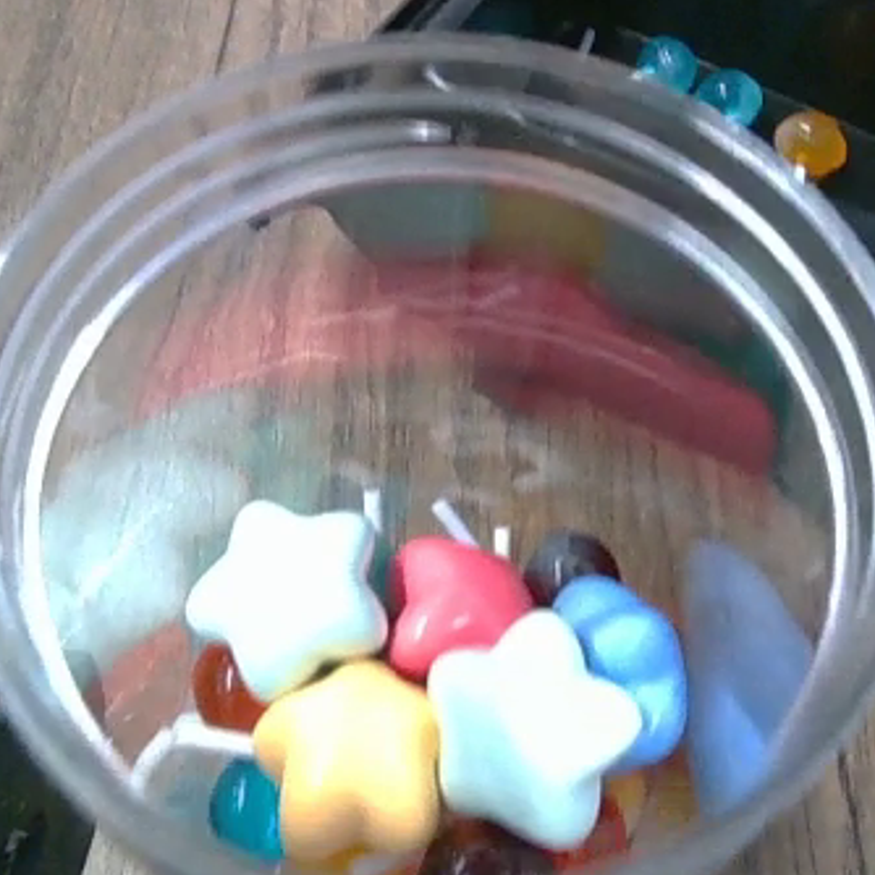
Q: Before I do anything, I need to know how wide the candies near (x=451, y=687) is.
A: 2.2 cm wide.
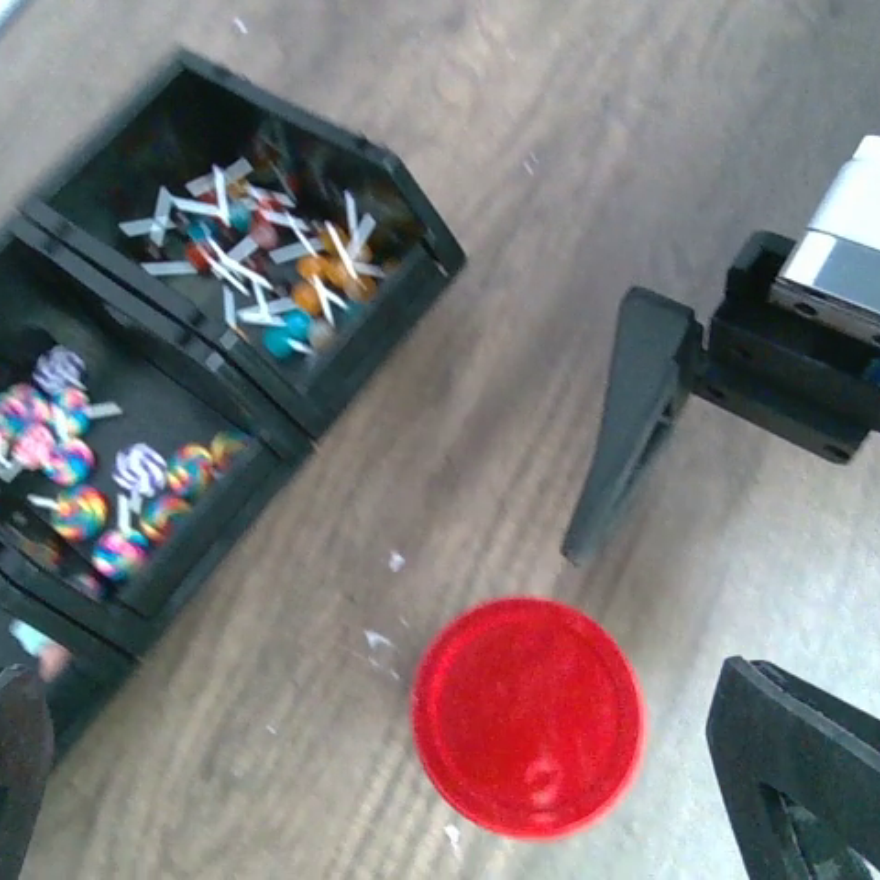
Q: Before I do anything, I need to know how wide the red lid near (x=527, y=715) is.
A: 6.2 cm wide.
